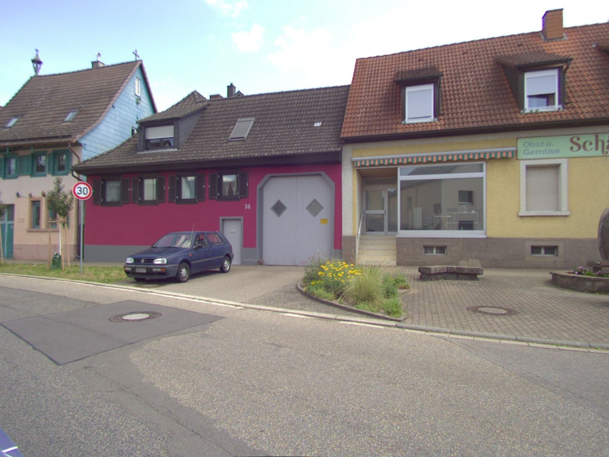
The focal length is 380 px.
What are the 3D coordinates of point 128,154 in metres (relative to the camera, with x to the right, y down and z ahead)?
(-8.53, -3.46, 17.84)

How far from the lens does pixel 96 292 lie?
893cm

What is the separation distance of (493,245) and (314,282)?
23.5ft

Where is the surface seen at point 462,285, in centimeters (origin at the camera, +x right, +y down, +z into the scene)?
(383, 134, 956)

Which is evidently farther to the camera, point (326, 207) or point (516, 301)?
point (326, 207)

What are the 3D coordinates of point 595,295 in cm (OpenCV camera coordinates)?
(581, 131, 802)

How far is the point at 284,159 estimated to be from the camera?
586 inches

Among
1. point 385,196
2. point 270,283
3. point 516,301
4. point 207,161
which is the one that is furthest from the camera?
point 385,196

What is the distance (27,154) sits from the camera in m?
19.5

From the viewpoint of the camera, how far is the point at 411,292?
8.66 meters

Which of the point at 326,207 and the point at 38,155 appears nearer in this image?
the point at 326,207

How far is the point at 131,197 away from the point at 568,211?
1740cm

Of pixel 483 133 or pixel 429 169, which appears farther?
pixel 429 169

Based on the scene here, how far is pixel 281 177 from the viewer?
623 inches

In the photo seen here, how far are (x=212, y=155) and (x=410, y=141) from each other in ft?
26.2

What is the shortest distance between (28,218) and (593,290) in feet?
76.7

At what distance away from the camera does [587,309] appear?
672 centimetres

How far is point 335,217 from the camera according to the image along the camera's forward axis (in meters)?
15.0

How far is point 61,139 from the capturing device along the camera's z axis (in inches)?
717

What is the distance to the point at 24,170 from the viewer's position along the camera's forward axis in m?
19.4

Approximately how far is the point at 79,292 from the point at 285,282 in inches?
206

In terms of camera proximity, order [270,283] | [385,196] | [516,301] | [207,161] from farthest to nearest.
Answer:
1. [385,196]
2. [207,161]
3. [270,283]
4. [516,301]

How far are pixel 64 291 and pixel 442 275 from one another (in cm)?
985
